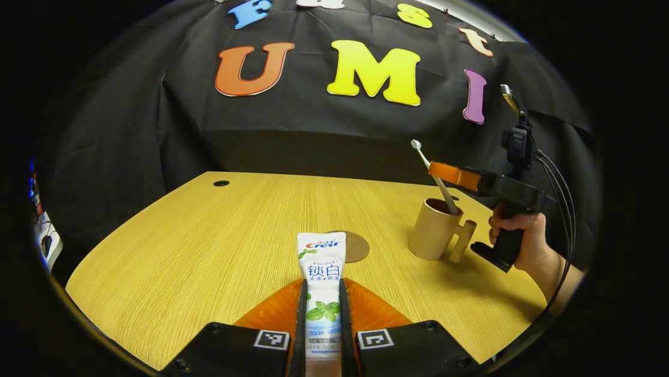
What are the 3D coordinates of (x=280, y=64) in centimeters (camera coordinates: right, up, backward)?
(-18.2, 51.6, -53.8)

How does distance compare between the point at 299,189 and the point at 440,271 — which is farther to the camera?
the point at 299,189

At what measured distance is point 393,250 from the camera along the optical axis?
0.315 meters

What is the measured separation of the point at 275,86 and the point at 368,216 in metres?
0.573

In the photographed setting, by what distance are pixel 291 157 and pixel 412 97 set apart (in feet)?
1.740

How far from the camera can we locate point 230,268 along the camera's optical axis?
0.227 metres

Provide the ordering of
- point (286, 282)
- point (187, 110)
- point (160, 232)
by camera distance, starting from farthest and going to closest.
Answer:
point (187, 110) → point (160, 232) → point (286, 282)

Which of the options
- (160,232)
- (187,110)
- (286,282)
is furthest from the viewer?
(187,110)

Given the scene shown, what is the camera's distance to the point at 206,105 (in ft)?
1.753

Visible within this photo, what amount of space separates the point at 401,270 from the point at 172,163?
848mm

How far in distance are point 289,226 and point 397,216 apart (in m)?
0.258

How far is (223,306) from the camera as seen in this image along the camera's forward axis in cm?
15.9

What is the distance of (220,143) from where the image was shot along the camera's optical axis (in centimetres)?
60.0

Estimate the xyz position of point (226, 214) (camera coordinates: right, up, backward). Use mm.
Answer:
(-237, -61, -372)

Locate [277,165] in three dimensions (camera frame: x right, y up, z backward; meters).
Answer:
(-0.204, 0.097, -0.663)

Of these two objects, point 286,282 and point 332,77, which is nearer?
point 286,282

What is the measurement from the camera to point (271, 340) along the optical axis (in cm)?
5.2

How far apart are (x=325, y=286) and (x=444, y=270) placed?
25.2 cm

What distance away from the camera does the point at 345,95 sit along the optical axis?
610 millimetres

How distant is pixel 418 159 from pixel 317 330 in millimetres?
748

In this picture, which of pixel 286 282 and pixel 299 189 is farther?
pixel 299 189

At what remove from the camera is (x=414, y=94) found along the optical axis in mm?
623

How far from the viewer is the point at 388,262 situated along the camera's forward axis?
0.930ft
